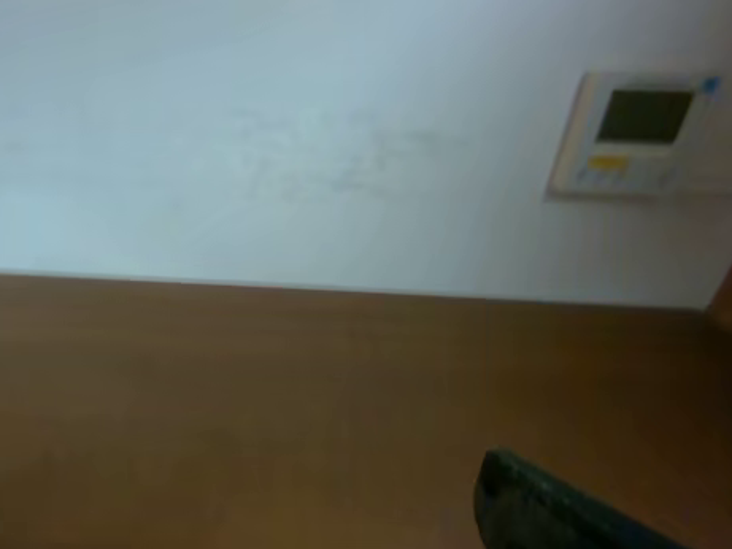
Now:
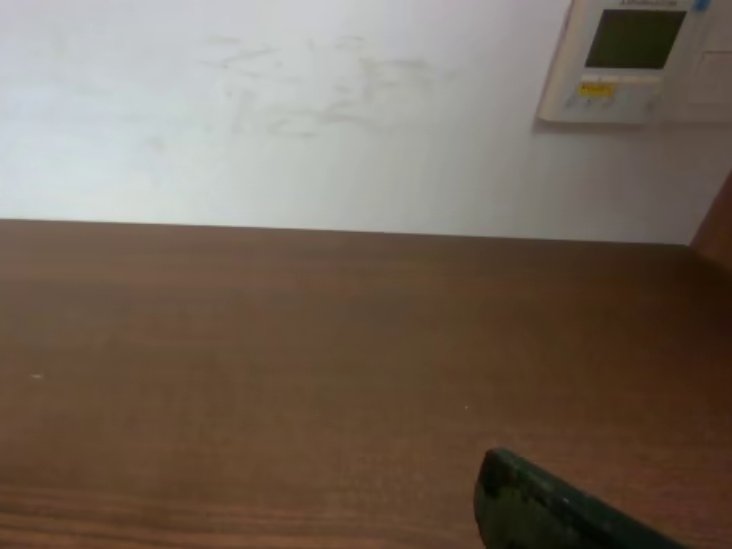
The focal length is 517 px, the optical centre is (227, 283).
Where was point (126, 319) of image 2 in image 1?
[143, 388]
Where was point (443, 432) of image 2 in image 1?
[450, 522]
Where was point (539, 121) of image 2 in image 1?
[551, 190]
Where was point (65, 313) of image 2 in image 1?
[85, 380]
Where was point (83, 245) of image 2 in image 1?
[102, 303]
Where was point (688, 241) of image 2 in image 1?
[704, 306]
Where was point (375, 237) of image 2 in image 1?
[388, 297]
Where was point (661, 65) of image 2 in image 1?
[671, 141]
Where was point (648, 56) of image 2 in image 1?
[659, 131]
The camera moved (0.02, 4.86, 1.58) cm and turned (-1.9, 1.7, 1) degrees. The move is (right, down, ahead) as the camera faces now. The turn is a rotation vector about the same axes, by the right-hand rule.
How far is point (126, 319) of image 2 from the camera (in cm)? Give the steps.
In image 1: (143, 388)
Lens distortion: small
Corrected for the turn = (143, 388) rotated by (1.9, -1.7, -1) degrees = (129, 372)
Disparity in y = 372 - 319 = 53 px
Pixels from centre = 372 - 283 = 89 px
Depth = (focal length * move down - pixels from centre * move ahead) / disparity = (517 * 4.86 - 89 * 1.58) / 53 = (2512.62 - 140.62) / 53 = 2372 / 53 = 44.8 cm
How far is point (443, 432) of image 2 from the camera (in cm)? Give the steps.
In image 1: (450, 522)
Lens distortion: small
Corrected for the turn = (450, 522) rotated by (1.9, -1.7, -1) degrees = (433, 495)
Disparity in y = 495 - 432 = 63 px
Pixels from centre = 495 - 283 = 212 px
Depth = (focal length * move down - pixels from centre * move ahead) / disparity = (517 * 4.86 - 212 * 1.58) / 63 = (2512.62 - 334.96) / 63 = 2177.66 / 63 = 34.6 cm
